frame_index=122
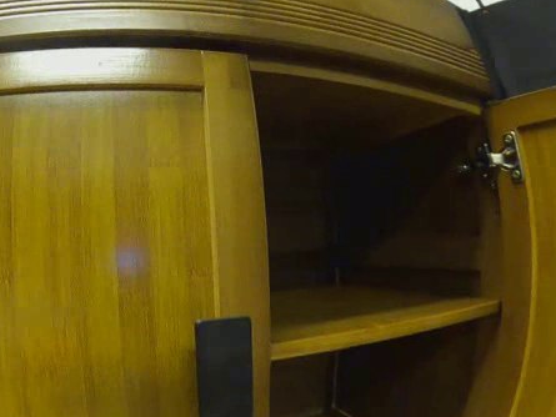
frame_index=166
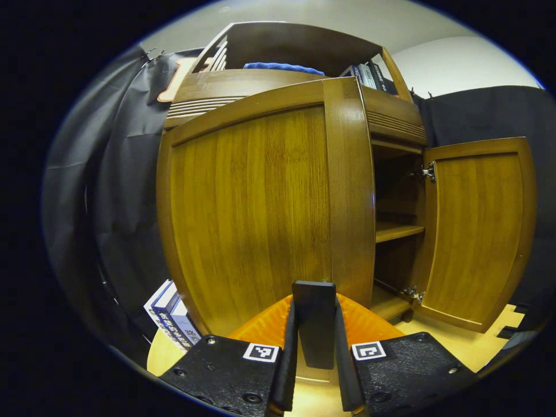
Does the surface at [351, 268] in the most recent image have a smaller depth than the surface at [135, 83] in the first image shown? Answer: Yes
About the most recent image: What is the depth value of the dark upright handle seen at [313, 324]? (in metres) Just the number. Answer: 0.102
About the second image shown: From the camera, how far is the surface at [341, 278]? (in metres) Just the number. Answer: 0.134
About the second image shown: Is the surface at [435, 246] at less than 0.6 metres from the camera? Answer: Yes
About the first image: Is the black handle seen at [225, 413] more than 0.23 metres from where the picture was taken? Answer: No
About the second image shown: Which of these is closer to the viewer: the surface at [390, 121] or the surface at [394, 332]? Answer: surface at [394, 332]
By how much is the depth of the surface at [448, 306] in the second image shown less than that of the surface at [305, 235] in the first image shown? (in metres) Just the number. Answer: 0.390
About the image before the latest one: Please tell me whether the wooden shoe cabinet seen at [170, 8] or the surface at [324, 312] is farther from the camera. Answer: surface at [324, 312]
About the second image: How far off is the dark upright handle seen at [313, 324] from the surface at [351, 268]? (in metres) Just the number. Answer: 0.059
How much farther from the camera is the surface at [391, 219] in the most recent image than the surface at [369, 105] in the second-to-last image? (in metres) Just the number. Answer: 0.112
